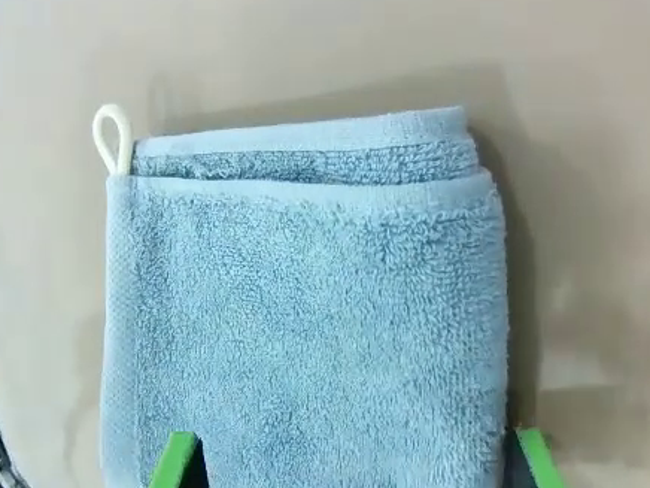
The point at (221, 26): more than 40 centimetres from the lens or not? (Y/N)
N
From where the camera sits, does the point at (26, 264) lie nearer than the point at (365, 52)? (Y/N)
N
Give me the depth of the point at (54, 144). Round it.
31 centimetres
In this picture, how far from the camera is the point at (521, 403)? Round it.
14 centimetres
